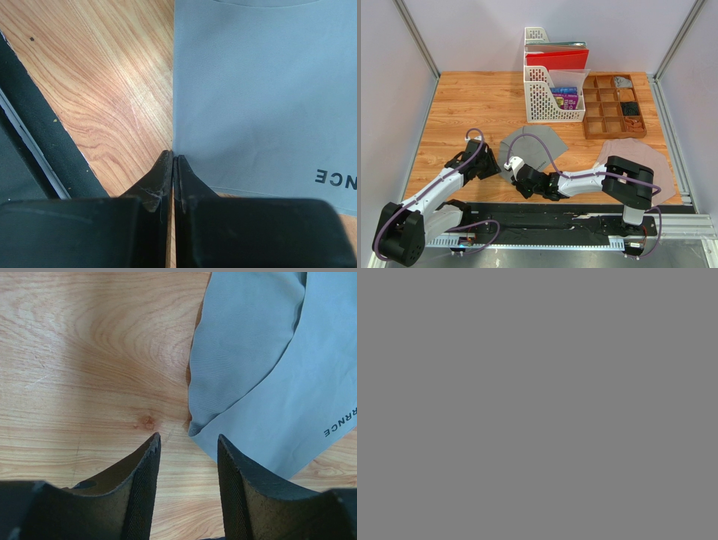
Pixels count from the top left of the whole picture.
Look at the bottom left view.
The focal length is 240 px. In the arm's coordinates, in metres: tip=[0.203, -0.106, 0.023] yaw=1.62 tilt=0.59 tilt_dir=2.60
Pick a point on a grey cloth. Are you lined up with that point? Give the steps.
Grey cloth: at (196, 428)
Spot straight below the gripper: (179, 426)
Error right in the picture ≈ 0.014 m
Error up in the picture ≈ -0.004 m
Picture right, in the arm's axes = (cos(yaw), sin(yaw)) = (cos(1.62), sin(1.62)) = (-0.049, 0.999)
Picture up, in the arm's axes = (-sin(yaw), cos(yaw)) = (-0.999, -0.049)
Move = error right × picture right + error up × picture up = 0.014 × (-0.049, 0.999) + (-0.004) × (-0.999, -0.049) = (0.003, 0.014) m
Target = tip + move = (0.203, -0.106) + (0.003, 0.014) = (0.206, -0.092) m
Length of the move = √(0.003² + 0.014²) = 0.014 m
Lined up (within 0.02 m)? 0.014 < 0.02, so yes
